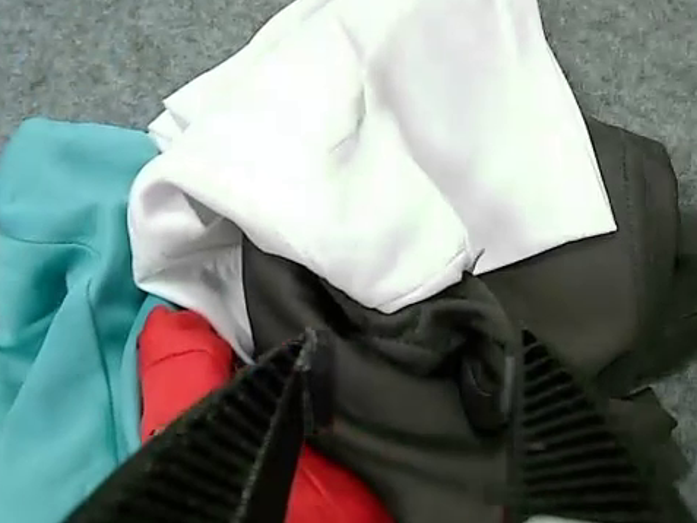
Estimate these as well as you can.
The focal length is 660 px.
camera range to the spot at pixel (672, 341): 23 cm
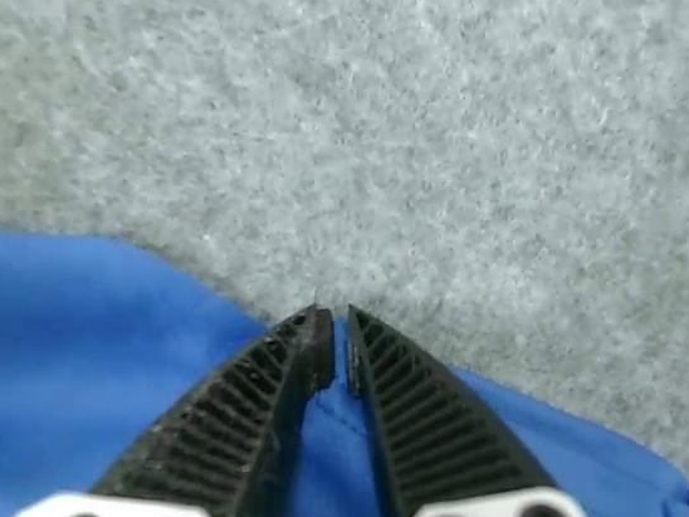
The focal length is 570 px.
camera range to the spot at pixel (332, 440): 12 cm
